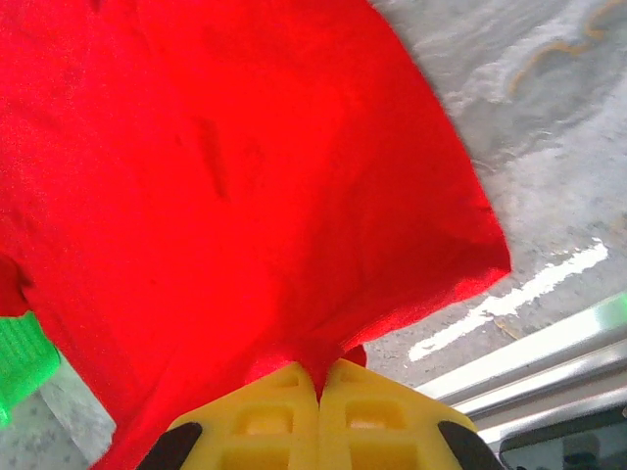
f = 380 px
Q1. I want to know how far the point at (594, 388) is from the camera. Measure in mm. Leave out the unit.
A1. 201

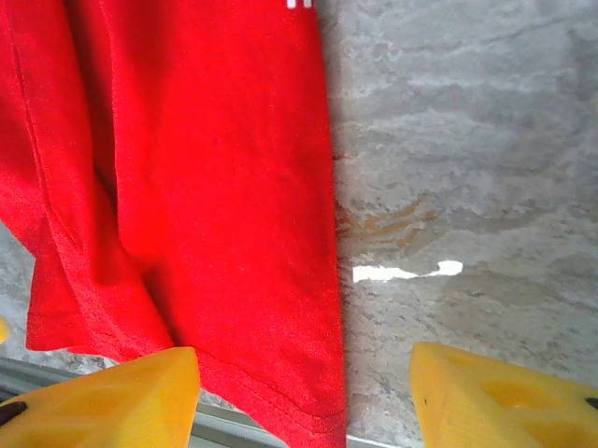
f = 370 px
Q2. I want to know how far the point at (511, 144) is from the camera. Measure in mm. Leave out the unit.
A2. 79

